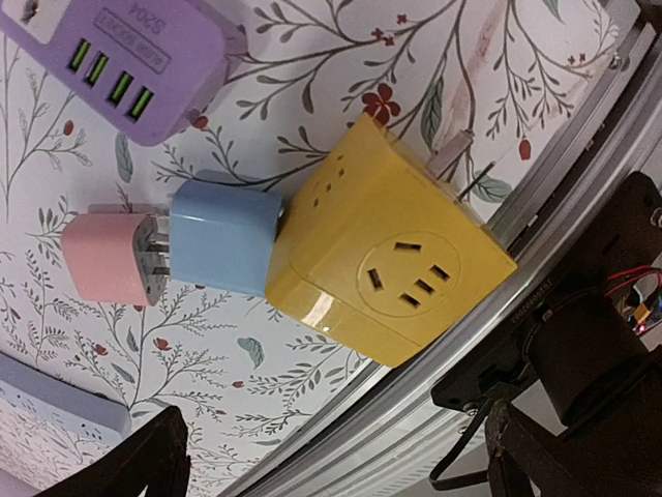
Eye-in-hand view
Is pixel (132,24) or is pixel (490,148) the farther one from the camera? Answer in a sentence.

That would be pixel (490,148).

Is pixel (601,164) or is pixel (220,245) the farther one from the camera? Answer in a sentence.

That would be pixel (601,164).

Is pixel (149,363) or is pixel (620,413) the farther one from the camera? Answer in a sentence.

That would be pixel (149,363).

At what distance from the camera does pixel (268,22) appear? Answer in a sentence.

I'd estimate 112 mm.

